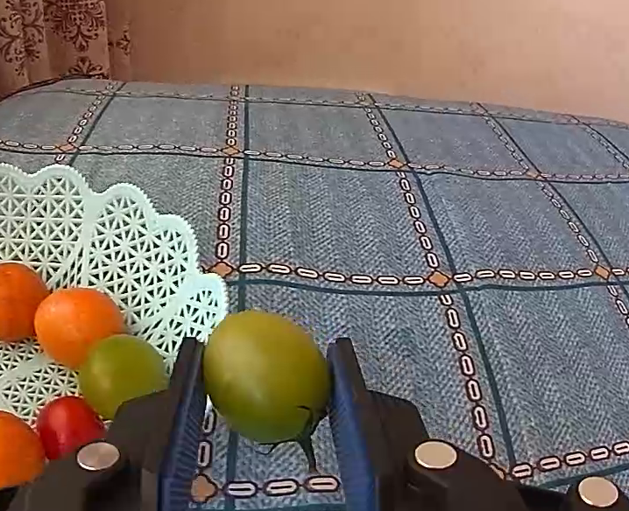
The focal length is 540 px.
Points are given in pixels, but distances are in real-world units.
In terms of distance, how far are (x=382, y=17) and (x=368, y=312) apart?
937 mm

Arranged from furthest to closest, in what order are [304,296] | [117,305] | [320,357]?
[304,296] > [117,305] > [320,357]

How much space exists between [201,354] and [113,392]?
88 millimetres

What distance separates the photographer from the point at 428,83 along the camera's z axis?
45.12 inches

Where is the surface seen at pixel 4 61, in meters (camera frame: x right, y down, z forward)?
(-0.340, -0.213, 0.497)

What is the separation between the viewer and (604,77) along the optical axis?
114.8 centimetres

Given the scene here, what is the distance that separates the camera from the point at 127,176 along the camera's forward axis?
34.1 cm

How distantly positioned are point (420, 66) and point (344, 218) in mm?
894

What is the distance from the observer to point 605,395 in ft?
0.830

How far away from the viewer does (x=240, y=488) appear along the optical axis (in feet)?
0.639

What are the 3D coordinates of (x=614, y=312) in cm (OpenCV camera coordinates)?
(19.0, 3.8, 30.2)

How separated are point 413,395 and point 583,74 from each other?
47.04 inches

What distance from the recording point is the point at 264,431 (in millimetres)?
110

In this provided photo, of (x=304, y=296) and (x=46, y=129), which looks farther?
(x=46, y=129)

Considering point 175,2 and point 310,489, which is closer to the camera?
point 310,489

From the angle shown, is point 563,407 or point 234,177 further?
point 234,177

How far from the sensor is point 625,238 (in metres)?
0.364

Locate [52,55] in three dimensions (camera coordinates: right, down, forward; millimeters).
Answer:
(-371, -284, 664)

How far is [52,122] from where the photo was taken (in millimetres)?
400

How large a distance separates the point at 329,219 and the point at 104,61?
560 mm

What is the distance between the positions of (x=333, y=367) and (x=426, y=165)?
32.6cm

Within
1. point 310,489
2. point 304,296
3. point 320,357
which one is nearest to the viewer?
point 320,357

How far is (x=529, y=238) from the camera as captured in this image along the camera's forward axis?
0.351 meters
